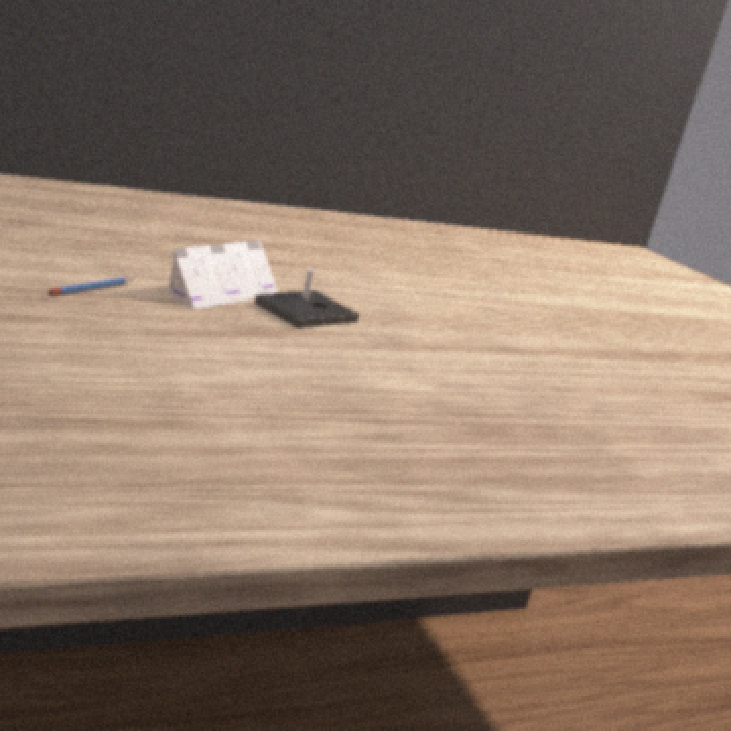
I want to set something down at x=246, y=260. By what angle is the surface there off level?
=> approximately 51 degrees
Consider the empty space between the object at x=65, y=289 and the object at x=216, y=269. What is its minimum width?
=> approximately 1.7 inches
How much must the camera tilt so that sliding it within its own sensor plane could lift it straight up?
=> approximately 20 degrees
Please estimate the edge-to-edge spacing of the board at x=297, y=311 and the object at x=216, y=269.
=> approximately 0.5 inches
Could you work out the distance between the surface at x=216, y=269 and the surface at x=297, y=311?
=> approximately 4.0 inches
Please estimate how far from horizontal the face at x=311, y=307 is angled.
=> approximately 3 degrees
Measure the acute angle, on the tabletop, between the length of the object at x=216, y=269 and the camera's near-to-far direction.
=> approximately 31 degrees
